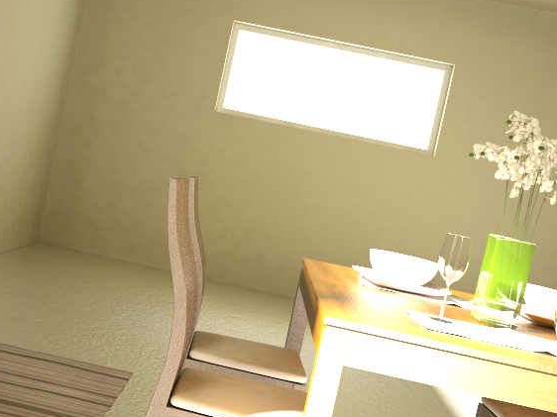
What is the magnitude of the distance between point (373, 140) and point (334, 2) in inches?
50.9

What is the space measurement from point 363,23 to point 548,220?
95.4 inches

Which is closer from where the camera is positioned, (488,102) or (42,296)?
(42,296)

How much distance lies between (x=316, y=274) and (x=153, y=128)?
212 inches

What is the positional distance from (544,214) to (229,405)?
635cm

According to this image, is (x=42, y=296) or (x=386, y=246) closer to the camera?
(x=42, y=296)

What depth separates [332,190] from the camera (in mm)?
8054

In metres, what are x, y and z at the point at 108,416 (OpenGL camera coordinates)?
(-0.68, -0.83, -3.47)

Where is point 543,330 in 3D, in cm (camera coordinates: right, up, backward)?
(79, -37, -272)

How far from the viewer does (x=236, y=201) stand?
8045mm

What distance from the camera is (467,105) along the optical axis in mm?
8032

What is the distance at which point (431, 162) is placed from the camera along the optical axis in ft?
26.4

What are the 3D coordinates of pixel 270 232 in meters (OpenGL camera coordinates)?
(-0.08, -0.22, -8.06)

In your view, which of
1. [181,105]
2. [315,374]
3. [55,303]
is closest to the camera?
[315,374]

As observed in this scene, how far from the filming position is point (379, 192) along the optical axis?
8.06 m

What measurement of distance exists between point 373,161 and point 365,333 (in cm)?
610

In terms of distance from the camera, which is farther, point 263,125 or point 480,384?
point 263,125

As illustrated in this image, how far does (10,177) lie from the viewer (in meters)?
6.75

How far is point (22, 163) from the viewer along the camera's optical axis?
700 centimetres

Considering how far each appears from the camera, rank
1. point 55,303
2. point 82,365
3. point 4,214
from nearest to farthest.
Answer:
point 82,365 → point 55,303 → point 4,214

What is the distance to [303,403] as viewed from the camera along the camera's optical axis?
2448 mm

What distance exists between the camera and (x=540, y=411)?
303 centimetres

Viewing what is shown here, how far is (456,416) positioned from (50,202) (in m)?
4.57
